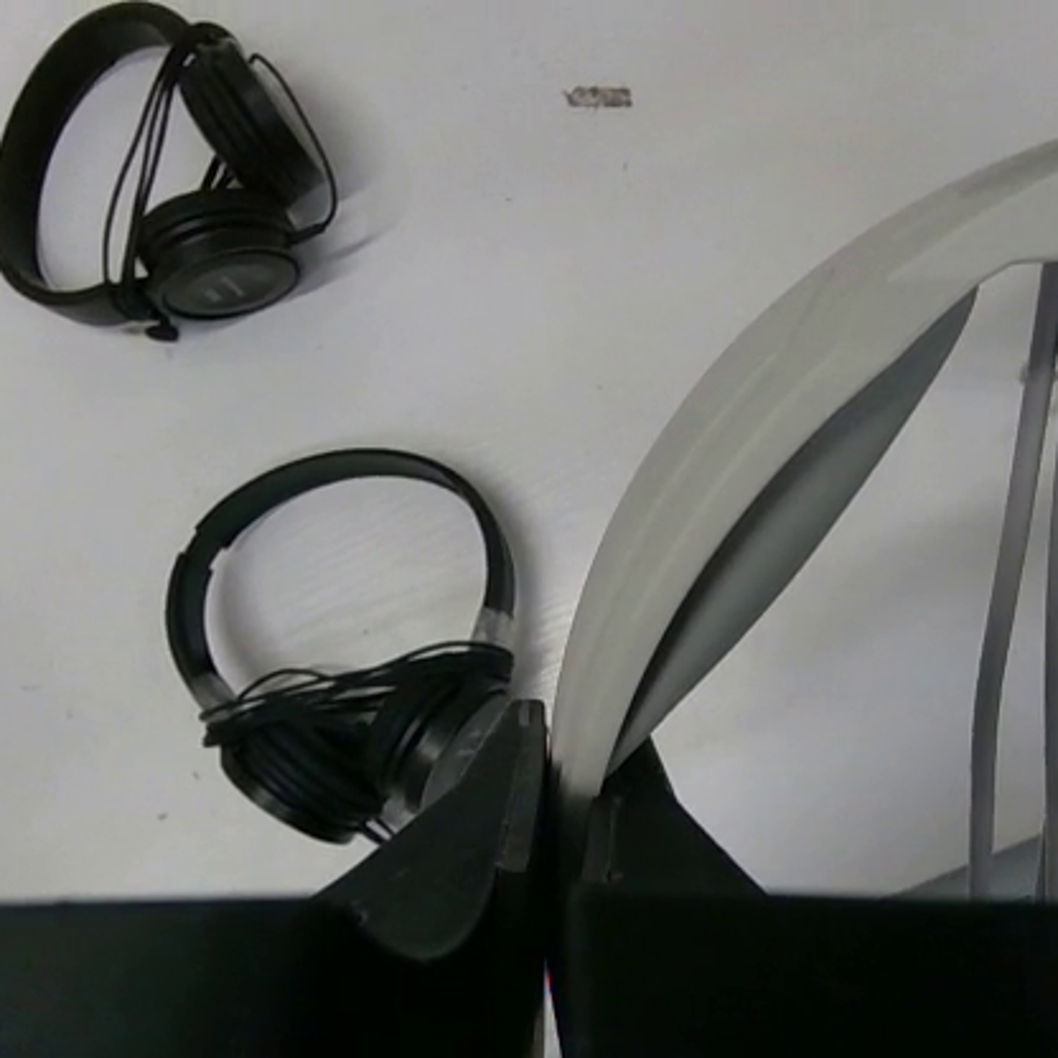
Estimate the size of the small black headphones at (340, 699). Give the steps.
True size ≈ 17.3 cm
Edges: (340, 451), (340, 840)
Size in the image = 840 − 451 = 389 px
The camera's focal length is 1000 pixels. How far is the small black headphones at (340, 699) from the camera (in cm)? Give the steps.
Depth = focal length × true size / size in the image = 1000 × 17.3 / 389 = 44.5 cm
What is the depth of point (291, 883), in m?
0.465
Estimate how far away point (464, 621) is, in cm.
46.1
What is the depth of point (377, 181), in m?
0.476
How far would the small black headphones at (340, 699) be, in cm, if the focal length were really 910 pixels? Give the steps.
Depth = focal length × true size / size in the image = 910 × 17.3 / 389 = 40.5 cm
